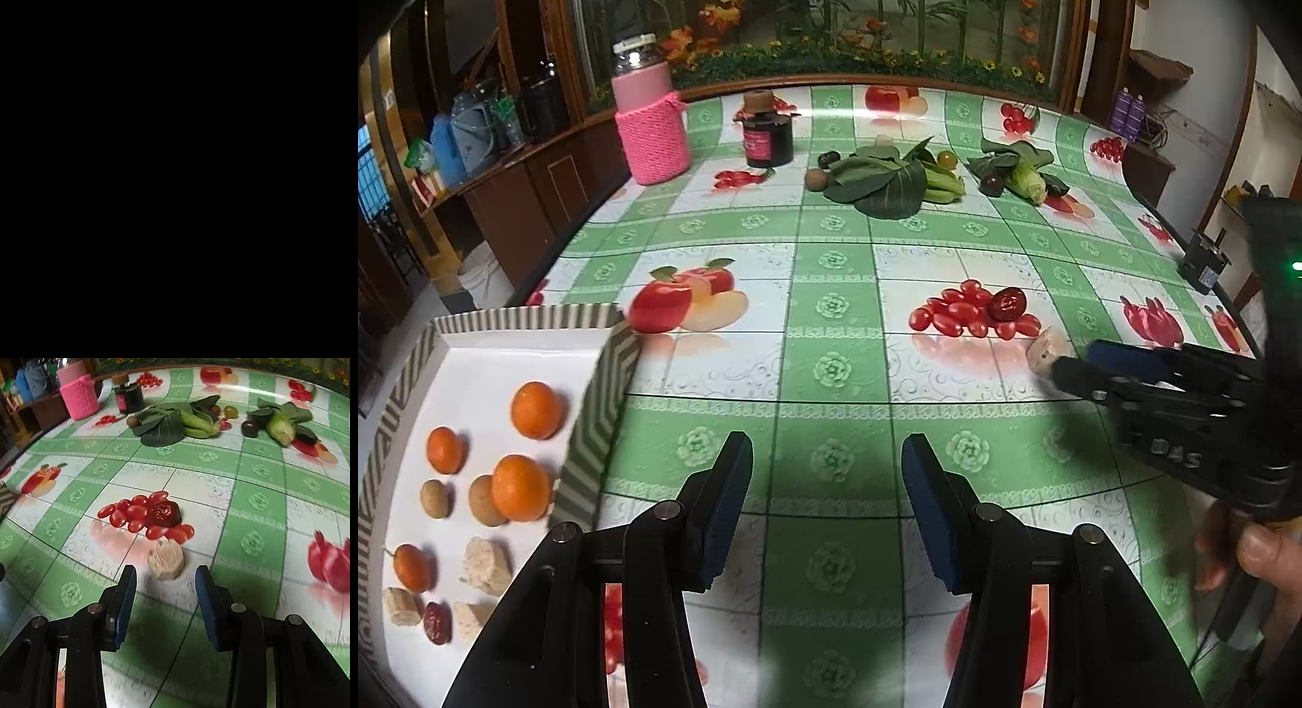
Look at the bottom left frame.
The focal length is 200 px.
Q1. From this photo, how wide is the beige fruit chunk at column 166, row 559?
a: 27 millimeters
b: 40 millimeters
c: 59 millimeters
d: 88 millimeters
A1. a

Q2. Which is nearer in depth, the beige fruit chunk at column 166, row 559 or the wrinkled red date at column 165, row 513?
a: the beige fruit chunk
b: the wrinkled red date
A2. a

